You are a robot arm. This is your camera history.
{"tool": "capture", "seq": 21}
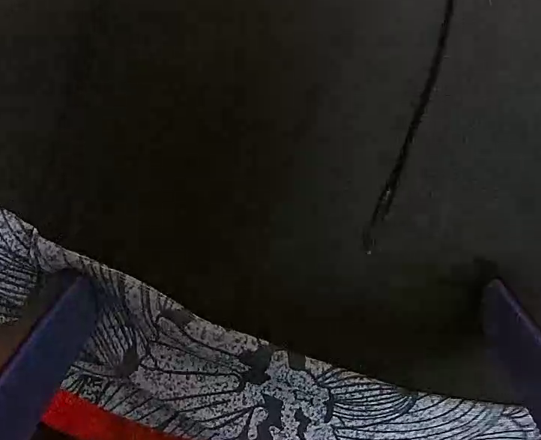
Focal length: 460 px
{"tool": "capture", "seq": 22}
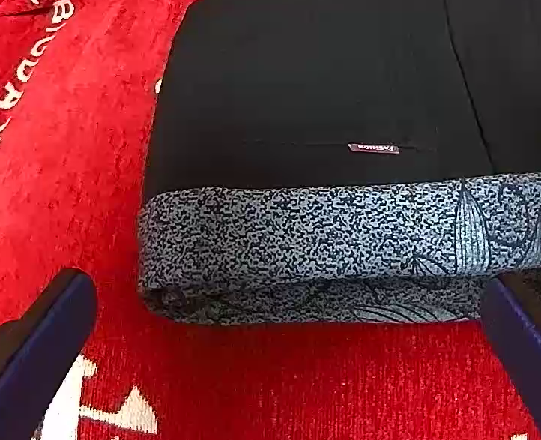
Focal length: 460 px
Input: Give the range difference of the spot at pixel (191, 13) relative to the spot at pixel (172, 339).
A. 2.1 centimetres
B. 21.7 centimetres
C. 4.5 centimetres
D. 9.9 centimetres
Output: C
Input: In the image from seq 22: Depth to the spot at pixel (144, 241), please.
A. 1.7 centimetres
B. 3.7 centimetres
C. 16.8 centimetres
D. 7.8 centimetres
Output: C
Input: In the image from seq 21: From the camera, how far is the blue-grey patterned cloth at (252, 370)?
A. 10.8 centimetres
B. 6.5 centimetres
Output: A
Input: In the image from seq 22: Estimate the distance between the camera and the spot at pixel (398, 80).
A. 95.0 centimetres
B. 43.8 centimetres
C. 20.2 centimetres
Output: C
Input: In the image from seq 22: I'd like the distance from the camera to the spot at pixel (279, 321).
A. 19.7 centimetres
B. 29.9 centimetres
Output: A
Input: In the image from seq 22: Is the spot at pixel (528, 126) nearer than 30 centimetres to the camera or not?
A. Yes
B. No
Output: A
